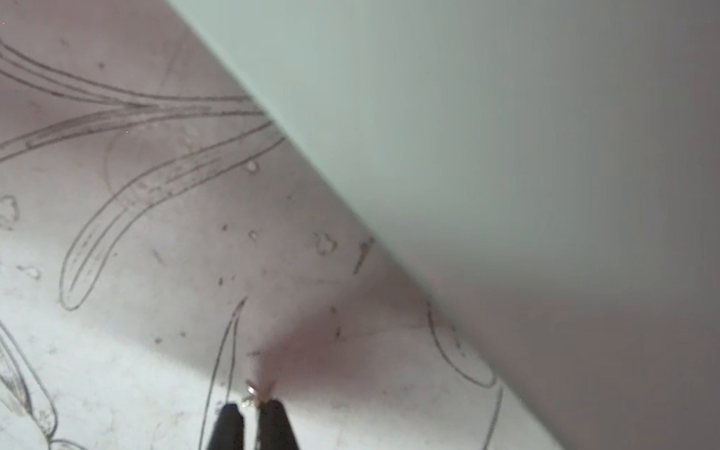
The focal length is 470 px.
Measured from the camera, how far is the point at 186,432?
0.113 meters

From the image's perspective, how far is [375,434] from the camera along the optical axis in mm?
114

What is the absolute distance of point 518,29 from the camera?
1.54 inches

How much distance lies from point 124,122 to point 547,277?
67 mm

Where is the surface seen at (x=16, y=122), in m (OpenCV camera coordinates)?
(-0.063, -0.017, 0.075)

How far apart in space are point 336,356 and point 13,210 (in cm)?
7.2

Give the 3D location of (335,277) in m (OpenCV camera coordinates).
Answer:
(-0.006, 0.009, 0.094)

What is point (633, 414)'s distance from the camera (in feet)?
0.191

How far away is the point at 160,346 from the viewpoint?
0.100 metres

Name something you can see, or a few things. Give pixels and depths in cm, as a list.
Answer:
- jewelry box (535, 77): 4.1 cm

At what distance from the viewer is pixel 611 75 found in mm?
41

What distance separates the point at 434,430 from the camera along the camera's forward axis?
11.3cm

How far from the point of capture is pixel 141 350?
0.101m

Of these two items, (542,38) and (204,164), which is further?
(204,164)

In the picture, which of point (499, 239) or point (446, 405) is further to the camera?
point (446, 405)

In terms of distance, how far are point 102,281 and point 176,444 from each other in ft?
0.147

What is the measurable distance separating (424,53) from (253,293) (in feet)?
0.220

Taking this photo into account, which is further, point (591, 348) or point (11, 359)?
point (11, 359)
